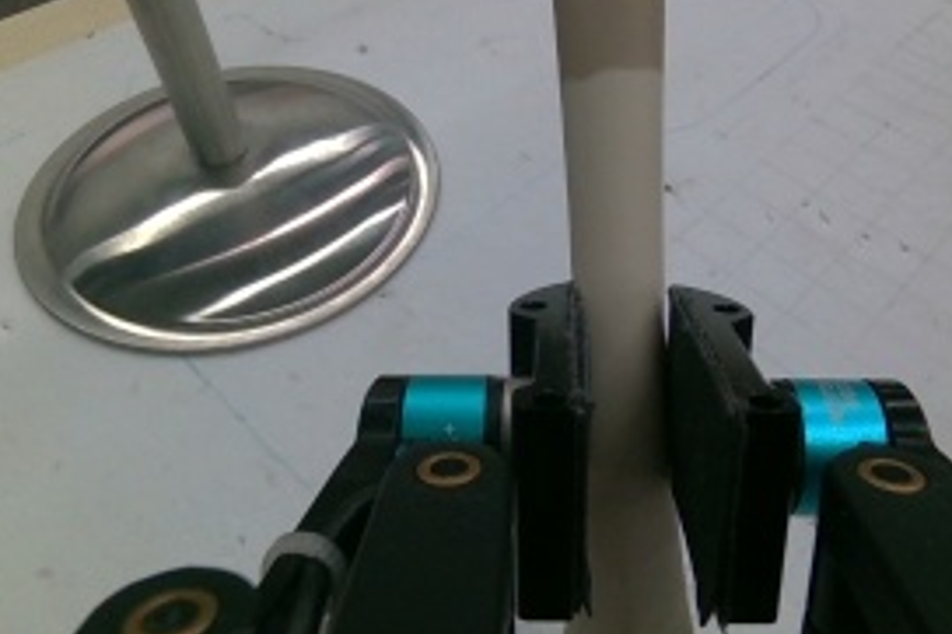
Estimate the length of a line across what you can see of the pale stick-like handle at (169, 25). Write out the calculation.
Physical size ≈ 1.6 cm
Endpoints: (145, 36), (196, 14)
Size in the image = sqrt((196 - 145)^2 + (36 - 14)^2) = 56 px
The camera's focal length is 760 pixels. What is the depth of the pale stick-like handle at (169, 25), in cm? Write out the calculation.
Distance = focal length * physical size / size in the image = 760 * 1.6 / 56 = 21.7 cm
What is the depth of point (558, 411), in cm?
7.6
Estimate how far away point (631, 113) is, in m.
0.095
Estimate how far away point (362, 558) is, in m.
0.059
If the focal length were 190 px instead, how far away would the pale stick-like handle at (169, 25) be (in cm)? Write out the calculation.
Distance = focal length * physical size / size in the image = 190 * 1.6 / 56 = 5.4 cm
